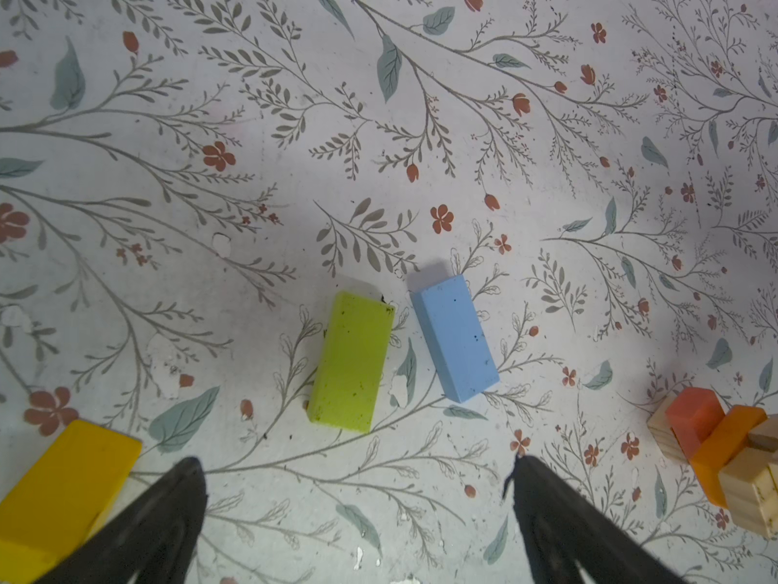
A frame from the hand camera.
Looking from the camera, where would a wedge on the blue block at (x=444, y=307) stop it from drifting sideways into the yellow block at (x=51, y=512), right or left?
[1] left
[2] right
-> 1
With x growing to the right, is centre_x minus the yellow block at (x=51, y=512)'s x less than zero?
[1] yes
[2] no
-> 2
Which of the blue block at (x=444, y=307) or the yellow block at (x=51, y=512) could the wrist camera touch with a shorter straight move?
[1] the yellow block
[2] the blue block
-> 1
